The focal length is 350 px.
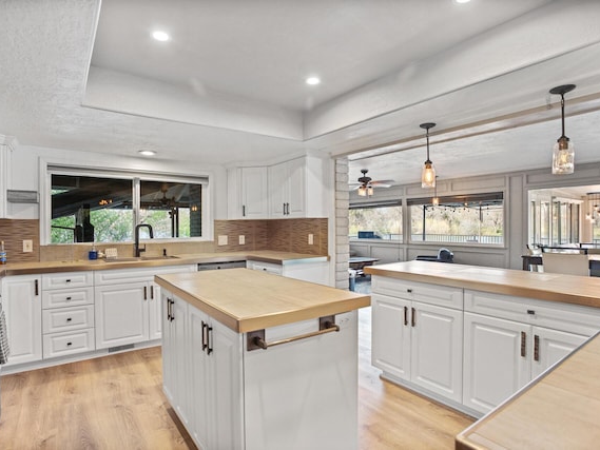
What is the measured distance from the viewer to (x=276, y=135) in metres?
3.29

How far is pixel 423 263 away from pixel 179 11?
8.51 feet

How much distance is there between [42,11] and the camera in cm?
138

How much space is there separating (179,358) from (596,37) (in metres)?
2.72

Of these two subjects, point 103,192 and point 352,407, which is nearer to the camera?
point 352,407

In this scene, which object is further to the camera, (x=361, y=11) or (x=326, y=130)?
(x=326, y=130)

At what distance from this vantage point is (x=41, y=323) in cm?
314

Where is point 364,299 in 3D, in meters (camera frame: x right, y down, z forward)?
(0.32, 0.37, 1.75)

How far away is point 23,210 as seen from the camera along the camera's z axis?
3551mm

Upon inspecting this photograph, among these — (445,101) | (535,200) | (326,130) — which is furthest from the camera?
(535,200)

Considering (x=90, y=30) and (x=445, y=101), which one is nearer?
(x=90, y=30)

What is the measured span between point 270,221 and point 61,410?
3.30 m

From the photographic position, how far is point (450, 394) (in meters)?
2.35

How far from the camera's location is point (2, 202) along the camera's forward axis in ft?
10.5

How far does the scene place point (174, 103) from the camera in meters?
2.72

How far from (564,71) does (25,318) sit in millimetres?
4368

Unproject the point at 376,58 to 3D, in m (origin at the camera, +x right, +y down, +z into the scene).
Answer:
(0.51, -1.11, 2.34)

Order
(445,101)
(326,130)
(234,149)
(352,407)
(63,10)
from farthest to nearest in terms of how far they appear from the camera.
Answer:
(234,149)
(326,130)
(445,101)
(352,407)
(63,10)

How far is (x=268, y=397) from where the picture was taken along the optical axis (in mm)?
1486

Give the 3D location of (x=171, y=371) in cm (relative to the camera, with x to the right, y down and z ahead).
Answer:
(-83, 95, 226)

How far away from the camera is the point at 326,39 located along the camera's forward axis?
2.09 meters

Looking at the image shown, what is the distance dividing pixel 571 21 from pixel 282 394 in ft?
7.26

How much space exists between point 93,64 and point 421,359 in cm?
306
